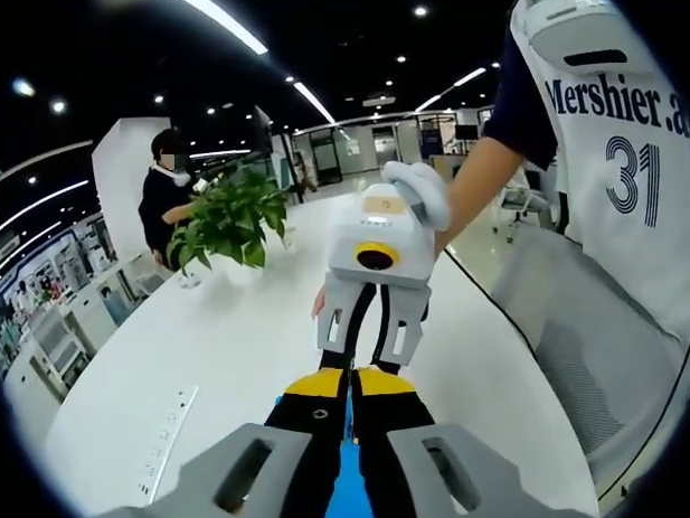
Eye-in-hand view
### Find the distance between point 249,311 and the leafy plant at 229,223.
~0.230 m

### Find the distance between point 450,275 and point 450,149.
~5.863 m

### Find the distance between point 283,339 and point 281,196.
~0.418 m

